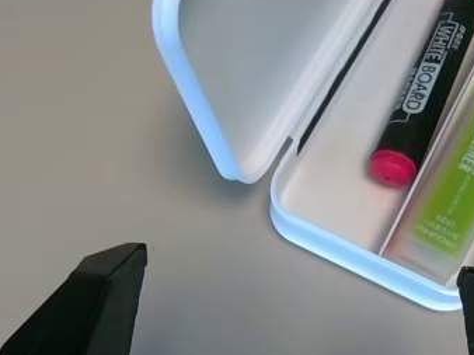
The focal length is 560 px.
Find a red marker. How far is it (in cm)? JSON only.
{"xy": [401, 149], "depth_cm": 20.5}
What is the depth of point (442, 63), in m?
0.219
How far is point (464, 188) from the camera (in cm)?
20.1
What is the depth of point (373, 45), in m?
0.239
